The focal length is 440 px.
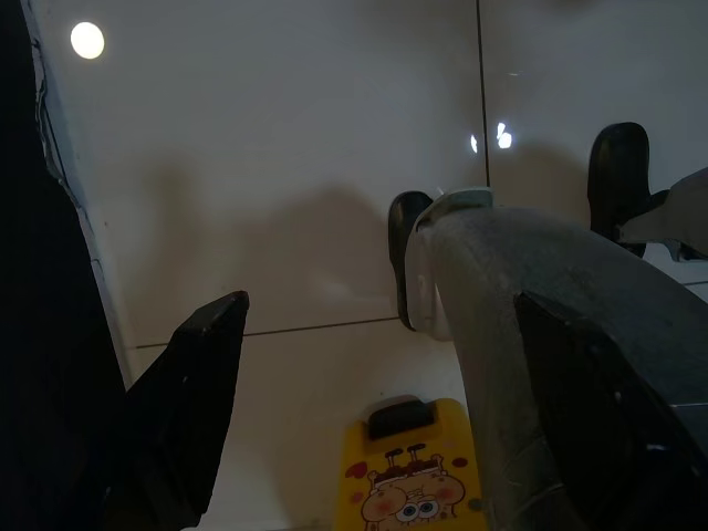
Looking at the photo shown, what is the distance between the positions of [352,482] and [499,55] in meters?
0.519

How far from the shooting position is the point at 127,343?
1.853ft

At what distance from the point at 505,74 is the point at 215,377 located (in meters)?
0.538

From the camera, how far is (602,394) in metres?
0.074

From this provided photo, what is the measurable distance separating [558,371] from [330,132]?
48.6 cm

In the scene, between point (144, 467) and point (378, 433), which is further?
point (378, 433)

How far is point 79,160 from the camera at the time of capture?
1.716 ft

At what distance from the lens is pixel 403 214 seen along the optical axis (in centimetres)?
53.8

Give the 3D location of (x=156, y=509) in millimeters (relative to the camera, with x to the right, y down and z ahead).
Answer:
(-31, 38, 68)

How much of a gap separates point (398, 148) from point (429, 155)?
0.127 ft

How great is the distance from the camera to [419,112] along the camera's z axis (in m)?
0.528

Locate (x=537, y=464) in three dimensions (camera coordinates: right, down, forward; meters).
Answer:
(0.040, 0.044, 0.097)

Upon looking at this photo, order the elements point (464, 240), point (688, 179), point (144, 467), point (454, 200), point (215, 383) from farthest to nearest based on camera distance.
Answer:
1. point (688, 179)
2. point (454, 200)
3. point (464, 240)
4. point (215, 383)
5. point (144, 467)

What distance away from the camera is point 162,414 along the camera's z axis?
0.069m

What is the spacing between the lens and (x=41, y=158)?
1.672 ft

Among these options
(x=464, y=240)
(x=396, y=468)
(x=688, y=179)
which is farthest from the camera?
(x=396, y=468)

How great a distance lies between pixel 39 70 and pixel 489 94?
0.516 meters

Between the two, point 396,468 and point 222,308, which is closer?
point 222,308

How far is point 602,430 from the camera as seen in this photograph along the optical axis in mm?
73

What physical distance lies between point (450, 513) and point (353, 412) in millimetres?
216

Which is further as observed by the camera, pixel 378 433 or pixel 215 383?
pixel 378 433

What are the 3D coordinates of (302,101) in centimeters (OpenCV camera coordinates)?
(-6.1, -19.6, 52.5)

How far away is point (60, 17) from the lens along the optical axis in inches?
19.14
